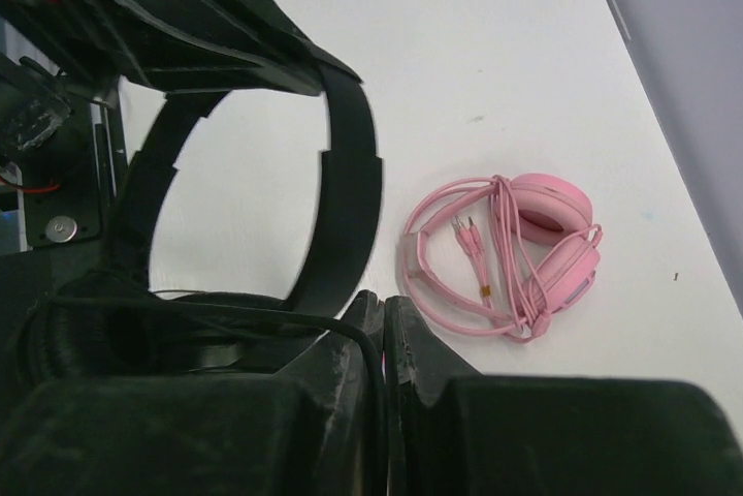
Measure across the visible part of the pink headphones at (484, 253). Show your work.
Physical span ≈ 20.0 cm
Opposite edges: (403, 246), (597, 264)
Span in the image = sqrt((597 - 403)^2 + (264 - 246)^2) = 195 px
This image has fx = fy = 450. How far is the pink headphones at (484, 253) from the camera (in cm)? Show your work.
Distance = focal length * physical span / span in the image = 450 * 20.0 / 195 = 46.2 cm
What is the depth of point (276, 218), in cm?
50.9
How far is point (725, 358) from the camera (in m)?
0.551
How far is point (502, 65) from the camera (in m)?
0.615
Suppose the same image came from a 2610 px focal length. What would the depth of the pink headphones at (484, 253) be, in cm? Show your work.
Distance = focal length * physical span / span in the image = 2610 * 20.0 / 195 = 267.7 cm
